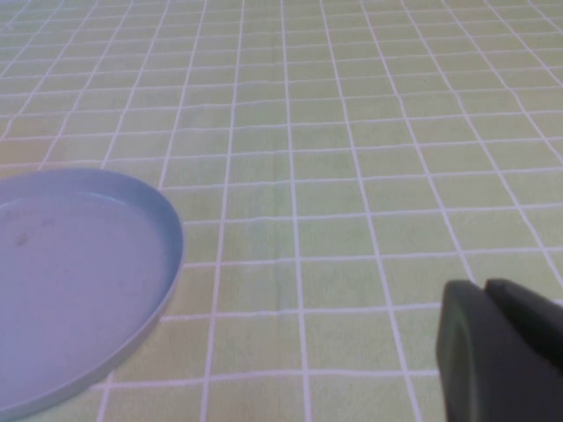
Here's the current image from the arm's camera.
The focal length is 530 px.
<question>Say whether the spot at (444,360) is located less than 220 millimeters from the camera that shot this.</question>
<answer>yep</answer>
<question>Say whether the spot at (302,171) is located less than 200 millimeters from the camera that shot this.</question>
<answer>nope</answer>
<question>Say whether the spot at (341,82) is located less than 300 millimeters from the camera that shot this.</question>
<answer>nope</answer>
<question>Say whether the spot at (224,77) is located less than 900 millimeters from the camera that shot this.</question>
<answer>yep</answer>
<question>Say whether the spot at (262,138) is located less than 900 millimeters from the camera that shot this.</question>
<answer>yep</answer>
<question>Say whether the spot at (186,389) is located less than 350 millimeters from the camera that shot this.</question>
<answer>yep</answer>
